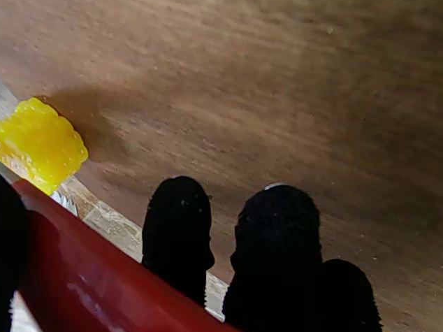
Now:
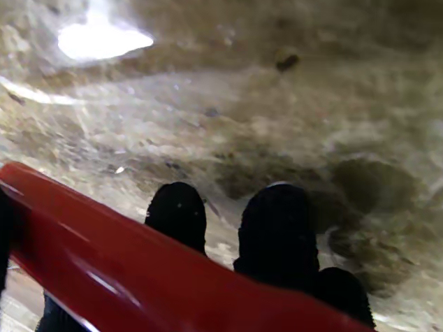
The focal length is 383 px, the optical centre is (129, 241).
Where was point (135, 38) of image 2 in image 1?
out of view
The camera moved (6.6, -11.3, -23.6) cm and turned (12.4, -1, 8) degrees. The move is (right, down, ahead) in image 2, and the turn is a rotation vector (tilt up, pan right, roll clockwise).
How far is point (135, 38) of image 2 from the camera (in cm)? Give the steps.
Match in image 1: out of view, so can't triangulate
Depth ≈ 9.3 cm
